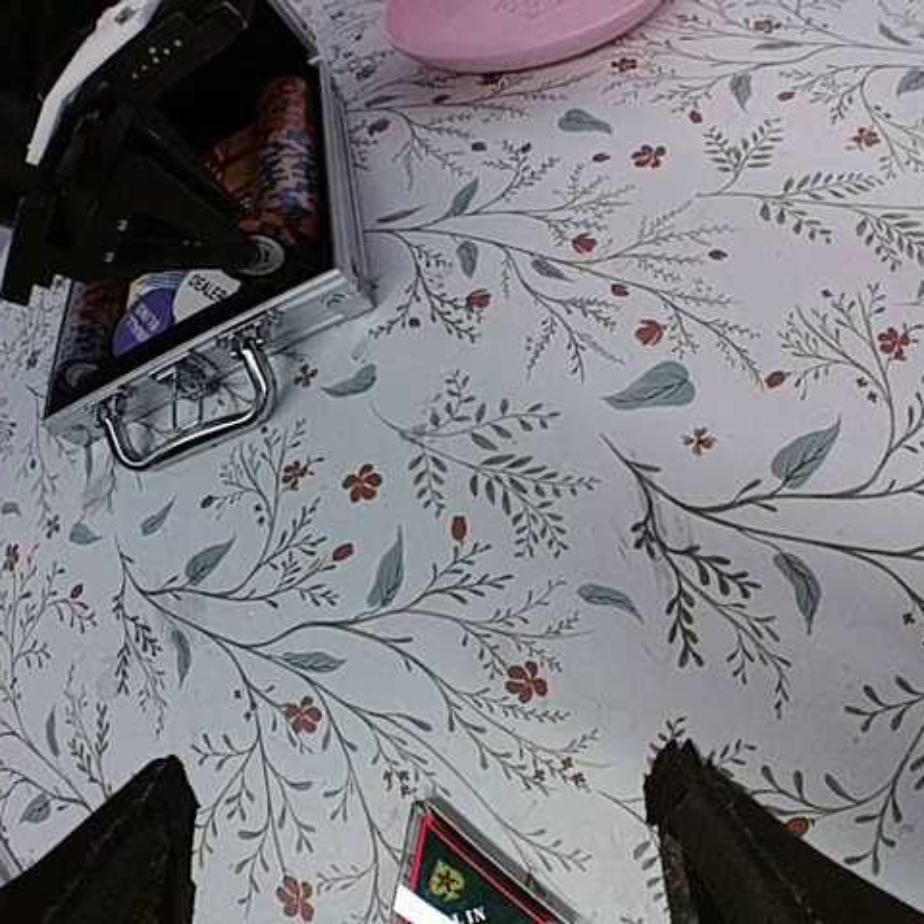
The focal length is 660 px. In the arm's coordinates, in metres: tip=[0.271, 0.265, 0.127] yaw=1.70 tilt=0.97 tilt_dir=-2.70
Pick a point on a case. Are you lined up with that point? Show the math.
Case: pixel (147, 403)
Going straight down, the gripper lands at: (573, 768)
Gap right in the image: about -0.205 m
Gap up in the image: about 0.183 m
Image right, in the arm's axes = (cos(yaw), sin(yaw)) = (cos(1.70), sin(1.70)) = (-0.129, 0.992)
Image up, in the arm's axes = (-sin(yaw), cos(yaw)) = (-0.992, -0.129)
Move = gap right * image right + gap up * image up = -0.205 * (-0.129, 0.992) + 0.183 * (-0.992, -0.129) = (-0.155, -0.227) m
New position = tip + move = (0.271, 0.265) + (-0.155, -0.227) = (0.116, 0.038) m
Length of the move = sqrt((-0.155)^2 + (-0.227)^2) = 0.275 m
Lined up (within 0.02 m)? 0.275 >= 0.02, so no
